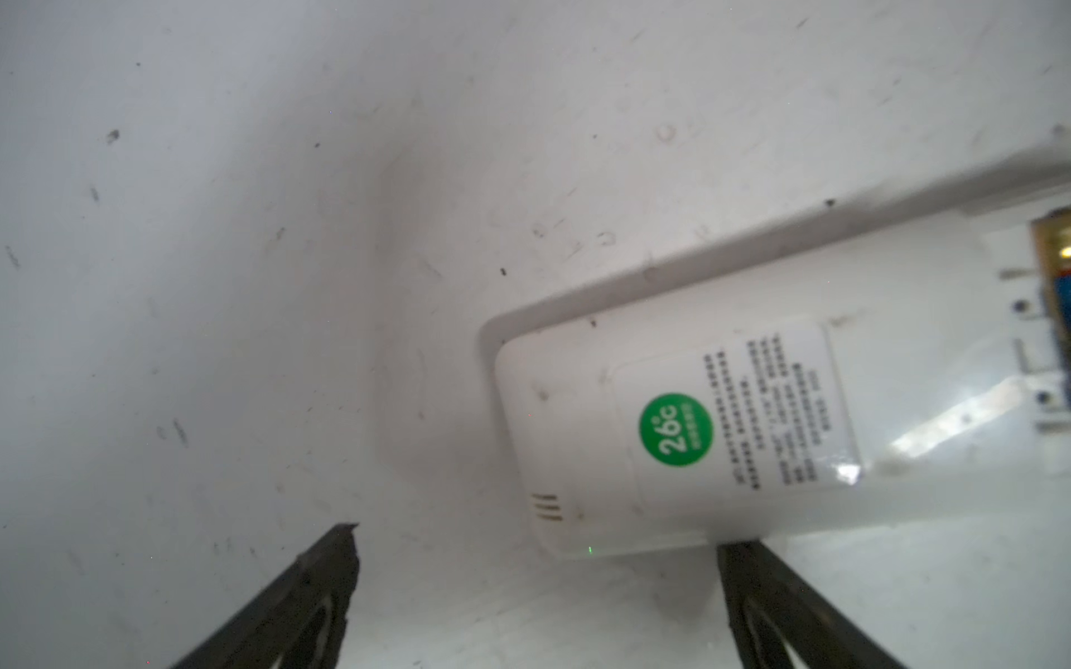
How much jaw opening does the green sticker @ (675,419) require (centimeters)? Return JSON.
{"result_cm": 1.5}

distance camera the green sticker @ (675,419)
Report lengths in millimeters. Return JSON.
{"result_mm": 79}

